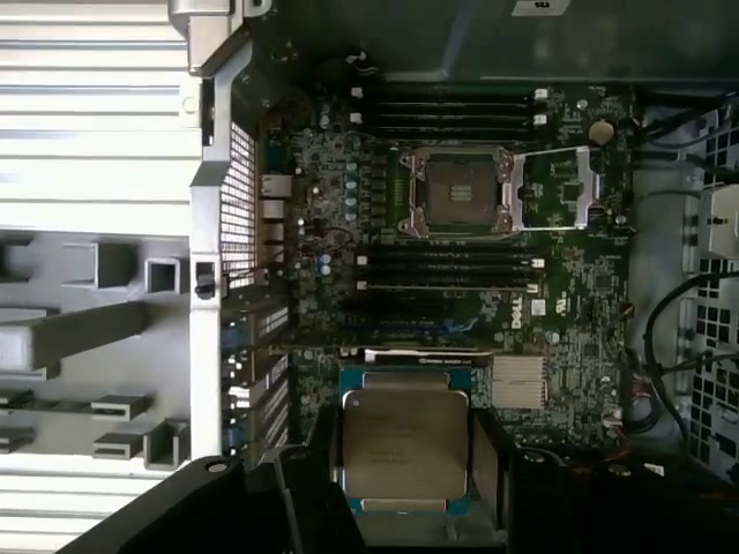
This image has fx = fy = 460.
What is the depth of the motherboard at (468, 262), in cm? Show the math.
Physical span ≈ 29.3 cm
Edge pixels: (280, 258), (628, 267)
Apparent span = √((628 - 280)² + (267 - 258)²) = 348 px
Distance = focal length × physical span / apparent span = 460 × 29.3 / 348 = 38.7 cm
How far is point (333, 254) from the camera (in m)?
0.388
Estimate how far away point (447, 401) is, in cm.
15.5
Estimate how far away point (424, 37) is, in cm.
30.7
